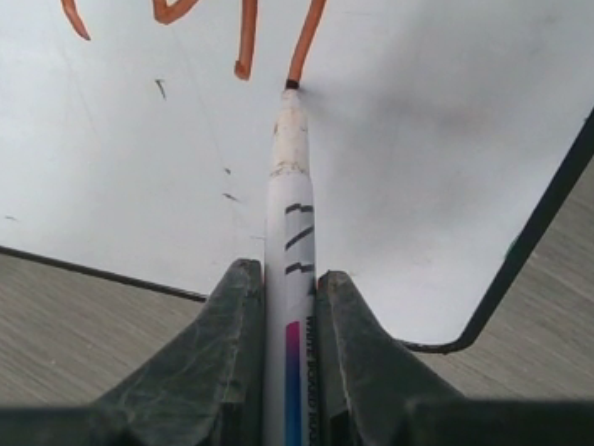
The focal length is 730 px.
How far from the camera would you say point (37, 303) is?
13.06 inches

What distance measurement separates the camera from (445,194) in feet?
0.68

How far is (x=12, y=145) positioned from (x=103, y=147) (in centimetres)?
3.4

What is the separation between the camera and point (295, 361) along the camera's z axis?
0.11 meters

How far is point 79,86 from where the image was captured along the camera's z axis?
7.97 inches

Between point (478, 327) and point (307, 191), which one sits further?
point (478, 327)

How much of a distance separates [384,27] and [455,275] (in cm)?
10.6

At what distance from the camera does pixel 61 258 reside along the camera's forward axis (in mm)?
298

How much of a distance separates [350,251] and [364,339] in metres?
0.14

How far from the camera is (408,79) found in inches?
6.76

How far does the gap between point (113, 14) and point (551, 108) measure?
10.7 cm

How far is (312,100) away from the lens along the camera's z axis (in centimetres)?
18.5

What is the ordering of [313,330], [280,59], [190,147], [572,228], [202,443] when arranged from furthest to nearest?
[572,228] > [190,147] > [280,59] > [313,330] > [202,443]

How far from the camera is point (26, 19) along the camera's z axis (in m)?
0.18

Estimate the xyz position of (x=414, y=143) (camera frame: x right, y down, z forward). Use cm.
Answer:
(3.1, -2.1, 19.1)

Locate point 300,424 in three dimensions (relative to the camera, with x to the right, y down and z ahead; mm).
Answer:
(1, 29, 104)

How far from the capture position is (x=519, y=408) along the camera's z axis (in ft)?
0.11

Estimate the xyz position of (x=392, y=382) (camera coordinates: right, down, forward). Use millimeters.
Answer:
(11, 19, 86)

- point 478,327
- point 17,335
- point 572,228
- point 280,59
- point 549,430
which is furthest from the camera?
point 17,335

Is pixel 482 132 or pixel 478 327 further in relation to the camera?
pixel 478 327

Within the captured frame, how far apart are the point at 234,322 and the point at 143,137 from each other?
11.9 cm

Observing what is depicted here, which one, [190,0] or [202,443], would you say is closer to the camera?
[202,443]
